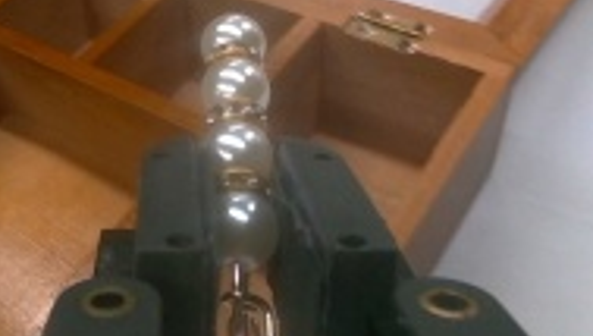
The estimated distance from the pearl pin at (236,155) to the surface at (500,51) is one hundred sixty-one millimetres.
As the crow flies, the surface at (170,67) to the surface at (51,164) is sixty-four millimetres.
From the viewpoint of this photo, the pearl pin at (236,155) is eighty-six millimetres away.
